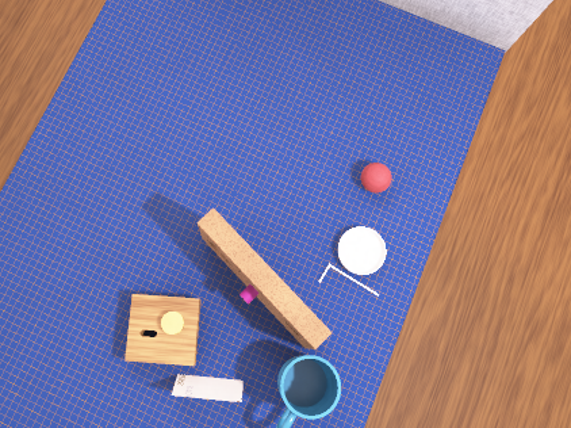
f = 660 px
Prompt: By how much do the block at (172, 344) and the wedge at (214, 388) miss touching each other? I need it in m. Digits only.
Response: 0.013

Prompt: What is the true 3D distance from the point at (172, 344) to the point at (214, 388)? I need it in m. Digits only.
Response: 0.077

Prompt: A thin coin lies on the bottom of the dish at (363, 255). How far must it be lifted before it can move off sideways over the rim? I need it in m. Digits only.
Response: 0.012

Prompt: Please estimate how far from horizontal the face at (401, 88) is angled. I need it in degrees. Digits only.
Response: 0

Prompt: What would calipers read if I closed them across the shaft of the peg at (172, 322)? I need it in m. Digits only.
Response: 0.030

